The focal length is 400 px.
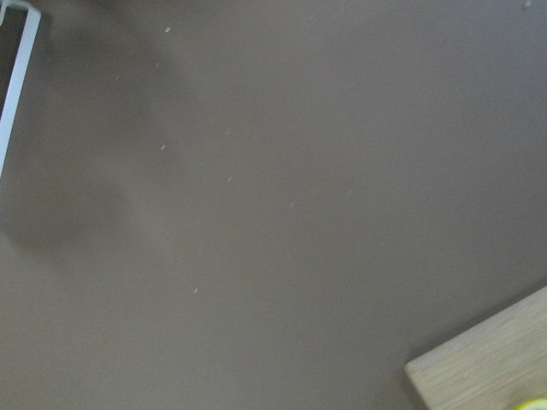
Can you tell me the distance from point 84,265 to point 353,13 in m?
0.33

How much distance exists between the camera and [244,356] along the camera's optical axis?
348mm

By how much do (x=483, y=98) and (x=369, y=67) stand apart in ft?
0.34

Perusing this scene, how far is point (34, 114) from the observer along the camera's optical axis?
0.36 meters

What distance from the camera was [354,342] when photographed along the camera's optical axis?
34.4cm

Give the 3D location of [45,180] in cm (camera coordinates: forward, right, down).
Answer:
(36.1, -20.8, -2.4)

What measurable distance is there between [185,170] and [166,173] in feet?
0.06

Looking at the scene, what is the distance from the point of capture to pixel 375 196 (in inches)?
13.67

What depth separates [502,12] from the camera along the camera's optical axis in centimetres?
34.7

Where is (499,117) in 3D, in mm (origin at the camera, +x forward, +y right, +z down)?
(345, 196, -78)

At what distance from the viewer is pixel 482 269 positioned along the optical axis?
1.120 ft

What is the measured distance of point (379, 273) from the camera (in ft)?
1.13

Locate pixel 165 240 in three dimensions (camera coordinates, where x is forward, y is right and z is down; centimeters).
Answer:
(35.5, -9.7, 3.0)

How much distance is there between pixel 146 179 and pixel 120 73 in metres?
0.10

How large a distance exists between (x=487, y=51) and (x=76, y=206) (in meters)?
0.39

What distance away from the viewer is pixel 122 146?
0.36 metres

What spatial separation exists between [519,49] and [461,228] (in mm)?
165

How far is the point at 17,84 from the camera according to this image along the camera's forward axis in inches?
14.35
